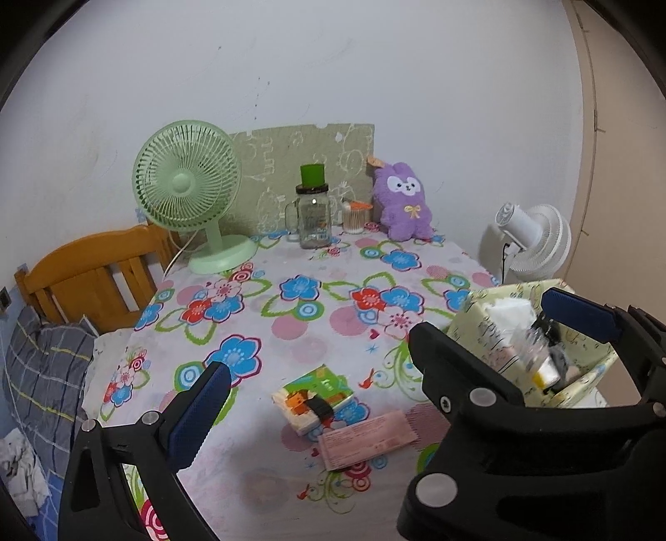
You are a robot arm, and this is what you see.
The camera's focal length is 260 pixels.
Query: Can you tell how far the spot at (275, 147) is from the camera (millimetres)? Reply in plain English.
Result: The spot at (275, 147) sits 560 millimetres from the camera.
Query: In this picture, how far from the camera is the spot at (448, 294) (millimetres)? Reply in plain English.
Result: The spot at (448, 294) lies at roughly 419 millimetres from the camera.
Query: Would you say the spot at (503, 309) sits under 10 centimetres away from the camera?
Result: no
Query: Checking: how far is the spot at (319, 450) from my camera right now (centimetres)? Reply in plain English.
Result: The spot at (319, 450) appears at a camera distance of 21.7 centimetres.
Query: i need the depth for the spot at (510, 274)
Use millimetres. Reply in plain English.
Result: Along the camera's viewing axis, the spot at (510, 274) is 801 millimetres out.
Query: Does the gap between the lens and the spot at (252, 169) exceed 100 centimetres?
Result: no
